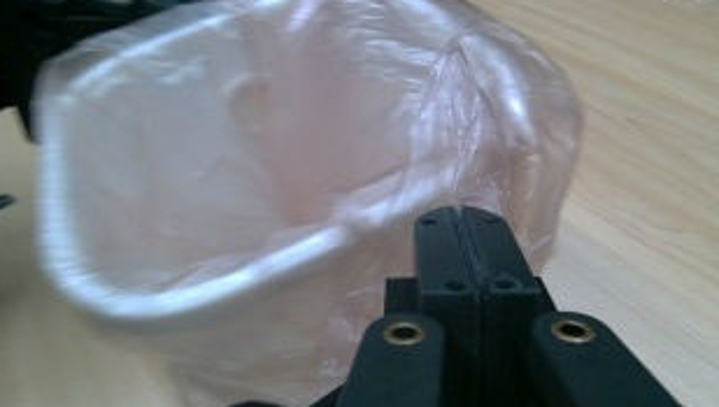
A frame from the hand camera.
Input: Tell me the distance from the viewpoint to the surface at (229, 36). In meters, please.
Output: 0.202 m
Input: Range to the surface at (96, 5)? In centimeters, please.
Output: 20.5 cm
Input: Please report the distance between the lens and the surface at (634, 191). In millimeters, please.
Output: 294 mm
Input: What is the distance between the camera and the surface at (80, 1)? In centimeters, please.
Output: 20.4 cm
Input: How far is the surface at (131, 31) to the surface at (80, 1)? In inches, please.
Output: 0.9 in
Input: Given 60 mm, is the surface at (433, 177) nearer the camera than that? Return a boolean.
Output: false
